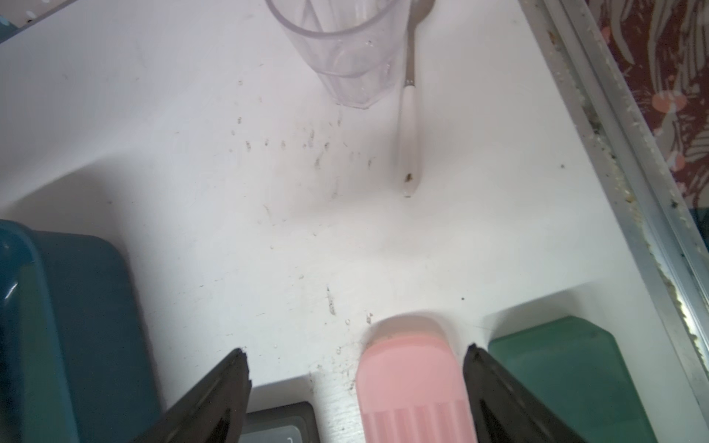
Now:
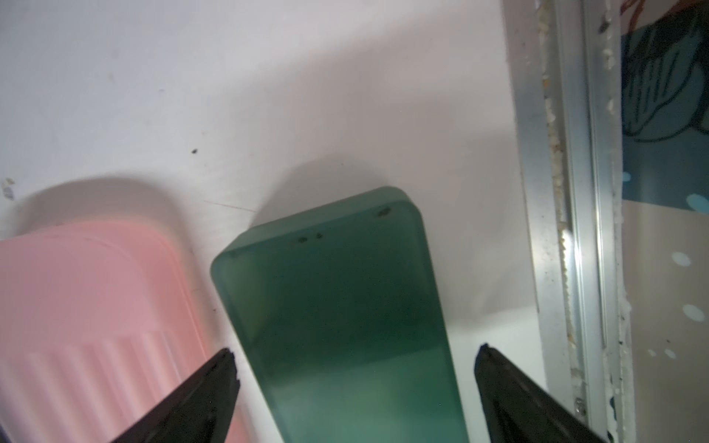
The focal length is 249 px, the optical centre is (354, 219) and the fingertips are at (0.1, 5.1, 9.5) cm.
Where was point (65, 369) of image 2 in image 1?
[406, 422]
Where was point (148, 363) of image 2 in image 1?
[450, 420]
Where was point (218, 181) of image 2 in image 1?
[473, 313]
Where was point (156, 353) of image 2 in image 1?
[455, 414]
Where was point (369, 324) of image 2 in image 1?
[591, 402]
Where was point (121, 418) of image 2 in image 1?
out of view
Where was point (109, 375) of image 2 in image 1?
[429, 427]
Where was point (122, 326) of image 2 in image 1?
[437, 395]
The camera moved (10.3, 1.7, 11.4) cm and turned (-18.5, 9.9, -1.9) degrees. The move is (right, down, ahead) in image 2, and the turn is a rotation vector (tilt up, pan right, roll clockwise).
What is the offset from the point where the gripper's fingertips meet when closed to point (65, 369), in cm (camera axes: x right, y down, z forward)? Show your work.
Match in image 1: (406, 422)
Lens distortion: small
Corrected for the turn = (406, 422) rotated by (18.5, -9.9, 1.9) degrees = (353, 312)
Parallax in x = 353 − 65 = 288 px
Pixels from centre = 353 − 354 = -1 px
Depth = (focal length × move right − pixels from centre × move ahead) / parallax = (249 × 10.3 − (-1) × 11.4) / 288 = (2564.7 − (-11.4)) / 288 = 2576.1 / 288 = 8.9 cm
Right of the camera ≈ -10.4 cm
Down from the camera ≈ 5.0 cm
From the fingertips = (right, down, depth) − fingertips = (-10.4, 5.0, 8.9) − (0.1, 5.1, 9.5) = (-10.5, -0.1, -0.6) cm
Would the fingertips close on that exact spot? no
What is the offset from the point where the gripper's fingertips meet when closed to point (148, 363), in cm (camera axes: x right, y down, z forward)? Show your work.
Match in image 1: (450, 420)
Lens distortion: small
Corrected for the turn = (450, 420) rotated by (18.5, -9.9, 1.9) degrees = (387, 308)
Parallax in x = 387 − 148 = 239 px
Pixels from centre = 387 − 354 = 33 px
Depth = (focal length × move right − pixels from centre × move ahead) / parallax = (249 × 10.3 − 33 × 11.4) / 239 = (2564.7 − 376.2) / 239 = 2188.5 / 239 = 9.2 cm
Right of the camera ≈ -7.7 cm
Down from the camera ≈ 4.9 cm
From the fingertips = (right, down, depth) − fingertips = (-7.7, 4.9, 9.2) − (0.1, 5.1, 9.5) = (-7.8, -0.2, -0.3) cm
Would the fingertips close on that exact spot? no
